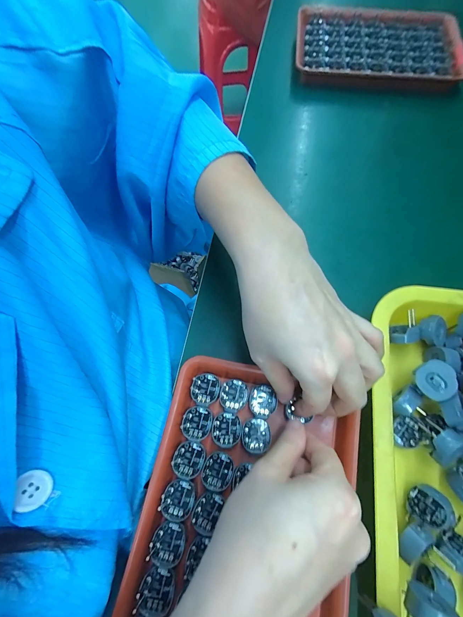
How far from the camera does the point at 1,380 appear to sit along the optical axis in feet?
0.432

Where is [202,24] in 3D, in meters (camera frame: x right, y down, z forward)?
(-0.119, -1.226, 1.327)

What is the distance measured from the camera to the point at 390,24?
1.454ft

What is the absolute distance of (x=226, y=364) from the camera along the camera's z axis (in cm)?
22.2

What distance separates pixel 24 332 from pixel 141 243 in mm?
185

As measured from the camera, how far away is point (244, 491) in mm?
130

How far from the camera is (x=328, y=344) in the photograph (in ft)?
0.486

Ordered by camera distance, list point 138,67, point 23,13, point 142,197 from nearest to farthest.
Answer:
point 23,13 < point 138,67 < point 142,197

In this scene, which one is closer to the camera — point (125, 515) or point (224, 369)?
point (125, 515)

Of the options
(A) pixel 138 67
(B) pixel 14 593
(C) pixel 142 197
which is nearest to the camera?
(B) pixel 14 593

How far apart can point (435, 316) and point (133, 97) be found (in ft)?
0.968

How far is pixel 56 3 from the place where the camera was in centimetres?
18.0

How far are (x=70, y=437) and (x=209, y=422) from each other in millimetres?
101

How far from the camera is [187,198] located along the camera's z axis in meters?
0.216

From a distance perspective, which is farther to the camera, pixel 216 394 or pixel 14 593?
pixel 216 394

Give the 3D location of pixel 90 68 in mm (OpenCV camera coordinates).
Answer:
(-84, -141, 181)

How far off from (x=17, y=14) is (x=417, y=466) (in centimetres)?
39.6

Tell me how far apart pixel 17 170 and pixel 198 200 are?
0.341 ft

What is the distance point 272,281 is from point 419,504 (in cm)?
20.5

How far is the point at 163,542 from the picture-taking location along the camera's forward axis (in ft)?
0.564

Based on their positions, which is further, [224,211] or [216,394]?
[216,394]

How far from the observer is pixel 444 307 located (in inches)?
8.76

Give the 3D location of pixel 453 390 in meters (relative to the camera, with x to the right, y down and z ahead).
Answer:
(0.170, 0.065, 0.178)
